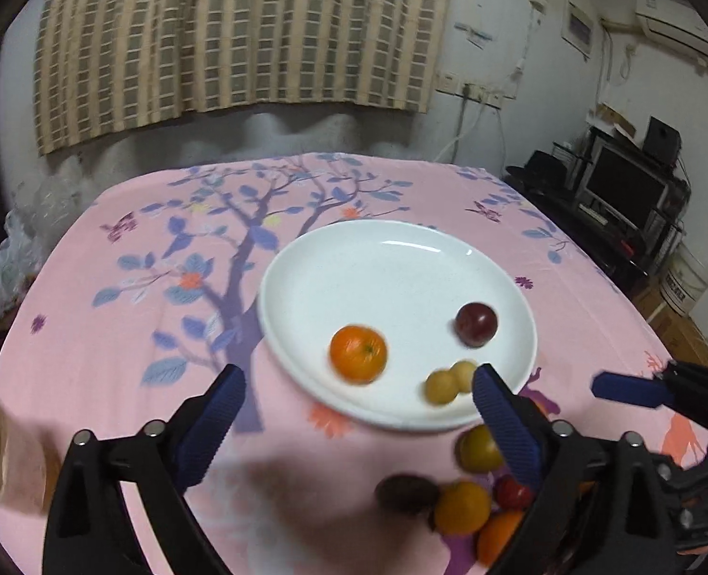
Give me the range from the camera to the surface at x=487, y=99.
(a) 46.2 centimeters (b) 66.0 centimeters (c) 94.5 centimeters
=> (c) 94.5 centimeters
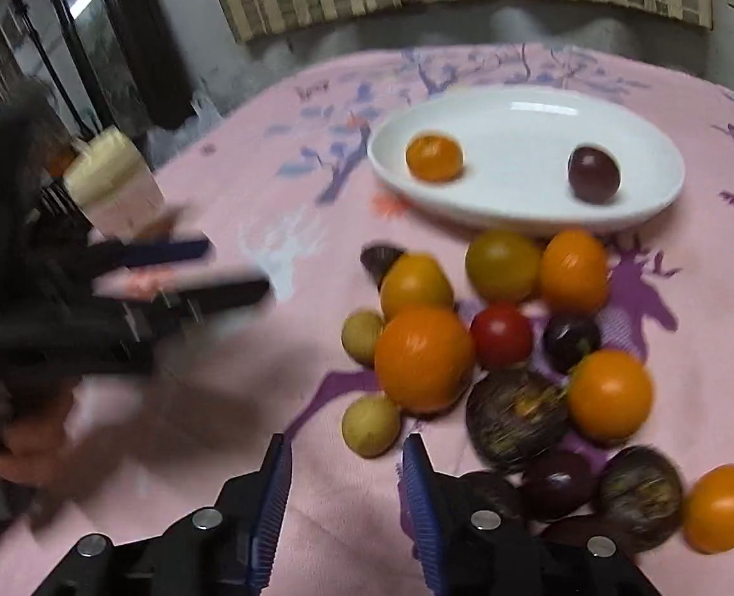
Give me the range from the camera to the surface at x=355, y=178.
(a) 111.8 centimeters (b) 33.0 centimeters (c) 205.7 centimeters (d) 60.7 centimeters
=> (b) 33.0 centimeters
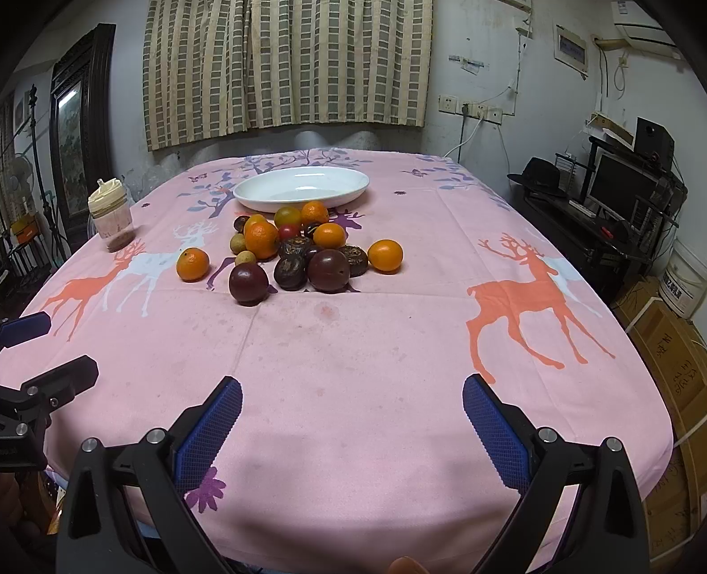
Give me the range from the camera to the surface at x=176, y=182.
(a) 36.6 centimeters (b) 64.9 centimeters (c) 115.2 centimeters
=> (b) 64.9 centimeters
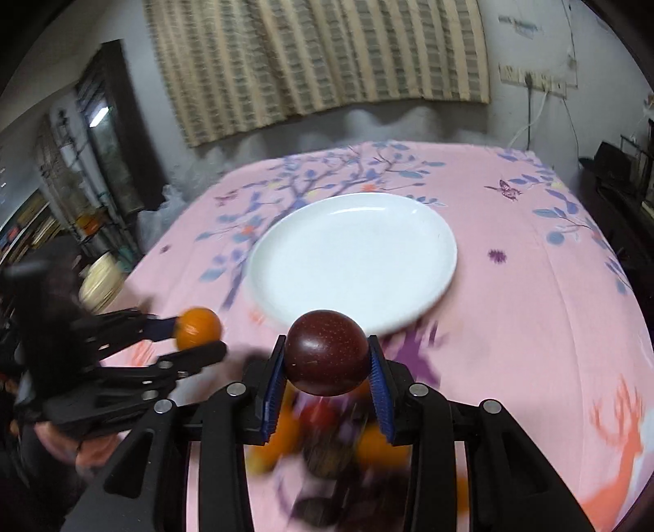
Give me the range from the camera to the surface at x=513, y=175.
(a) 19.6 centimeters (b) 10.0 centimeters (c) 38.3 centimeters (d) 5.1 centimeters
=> (c) 38.3 centimeters
